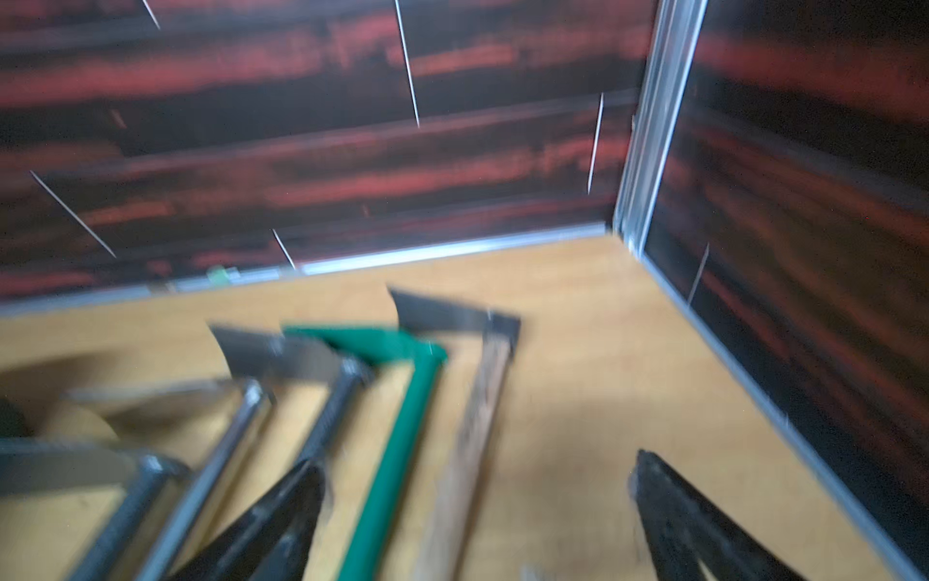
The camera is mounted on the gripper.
**The green plastic hoe at (x=382, y=345) left of the gripper?**
Yes

**How far back from the lens is the green plastic hoe at (x=382, y=345) in inches? Just the number.**
11.7

